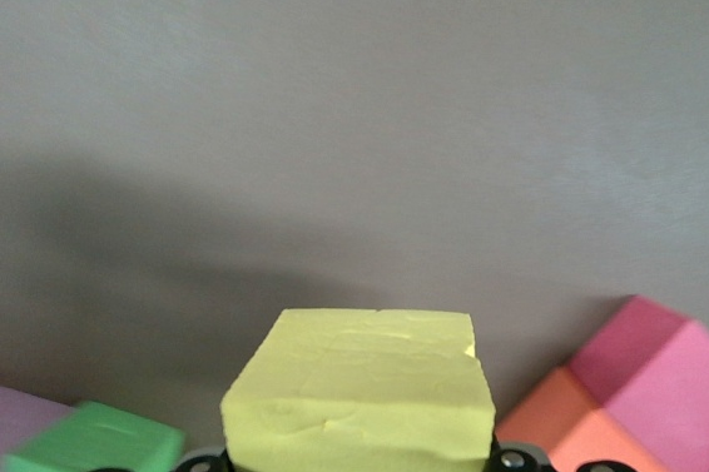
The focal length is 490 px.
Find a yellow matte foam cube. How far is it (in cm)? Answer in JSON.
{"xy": [357, 415], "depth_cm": 10.2}
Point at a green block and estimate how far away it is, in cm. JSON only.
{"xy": [102, 436], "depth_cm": 26.9}
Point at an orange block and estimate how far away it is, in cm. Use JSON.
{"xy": [558, 420], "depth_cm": 24.7}
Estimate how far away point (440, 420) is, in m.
0.10
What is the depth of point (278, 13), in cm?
27.1
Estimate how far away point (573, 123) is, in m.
0.27
